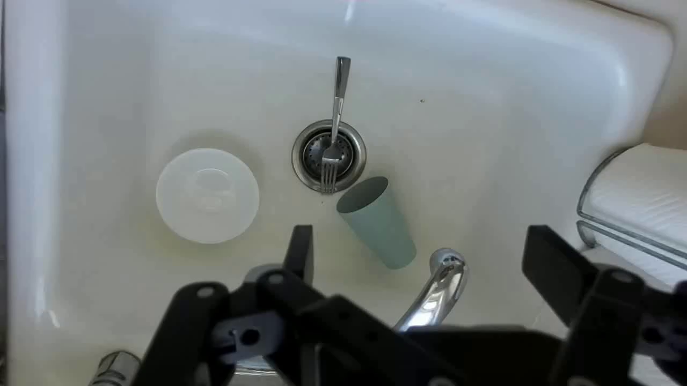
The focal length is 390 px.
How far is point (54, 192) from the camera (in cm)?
42.2
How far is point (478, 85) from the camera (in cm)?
56.3
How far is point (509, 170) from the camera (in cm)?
58.1
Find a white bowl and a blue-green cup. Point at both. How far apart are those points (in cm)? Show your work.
White bowl: at (207, 196), depth: about 56.4 cm
Blue-green cup: at (379, 225), depth: about 57.2 cm
Offset in the image plane: about 24.9 cm
Depth offset = 57.2 - 56.4 = 0.8 cm
Distance = sqrt(offset in the image plane^2 + depth offset^2) = sqrt(24.9^2 + 0.8^2) = 24.9 cm
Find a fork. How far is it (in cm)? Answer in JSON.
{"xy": [338, 113], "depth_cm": 57.6}
